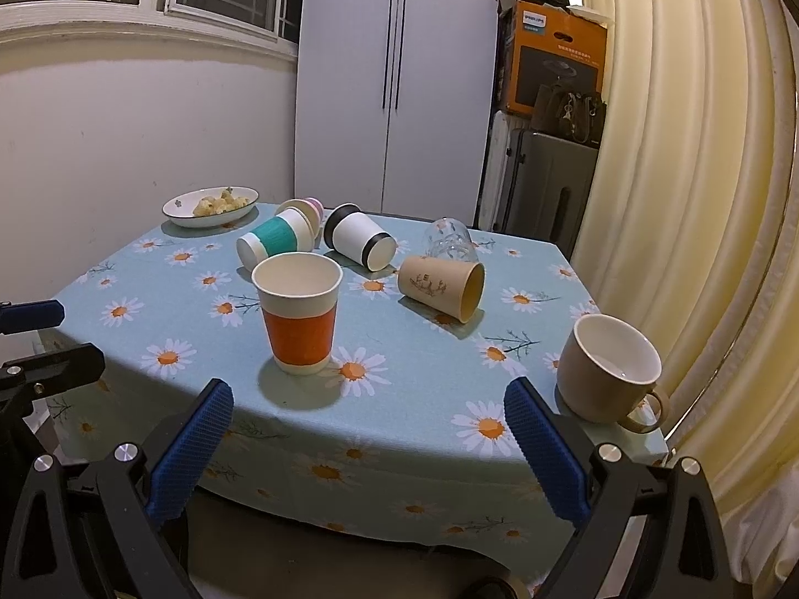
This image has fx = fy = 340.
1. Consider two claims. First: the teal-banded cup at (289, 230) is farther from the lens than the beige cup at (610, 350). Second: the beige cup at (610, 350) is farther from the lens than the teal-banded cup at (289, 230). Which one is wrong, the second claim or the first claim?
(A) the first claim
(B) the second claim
B
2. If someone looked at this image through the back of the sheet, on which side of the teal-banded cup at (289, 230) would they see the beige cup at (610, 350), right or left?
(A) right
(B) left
B
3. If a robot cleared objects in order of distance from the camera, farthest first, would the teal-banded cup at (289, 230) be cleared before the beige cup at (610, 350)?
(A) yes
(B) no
A
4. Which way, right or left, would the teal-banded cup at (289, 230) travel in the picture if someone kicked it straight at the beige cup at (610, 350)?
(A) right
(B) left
A
